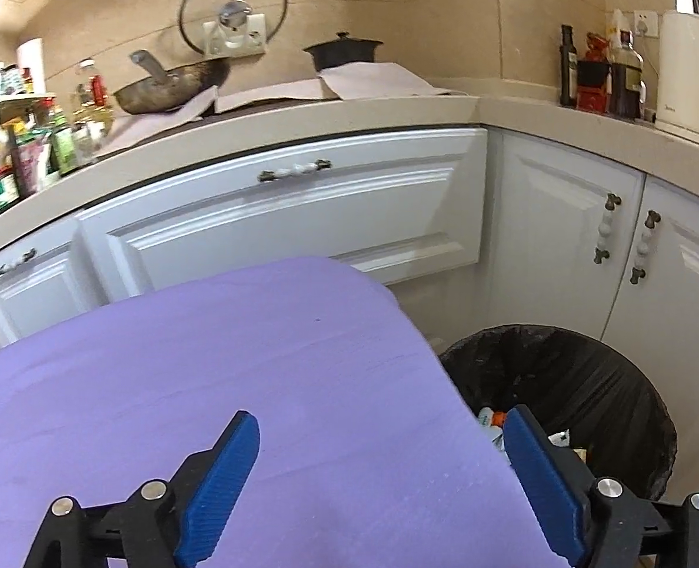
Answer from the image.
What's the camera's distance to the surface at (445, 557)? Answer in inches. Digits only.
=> 5.3
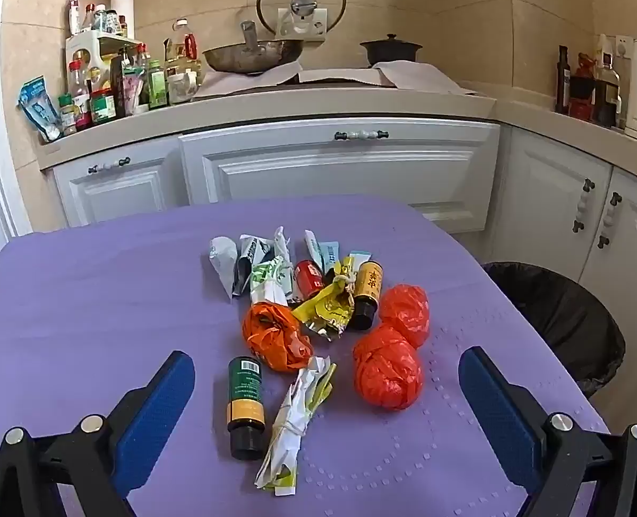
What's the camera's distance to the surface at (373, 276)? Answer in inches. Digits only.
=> 11.4
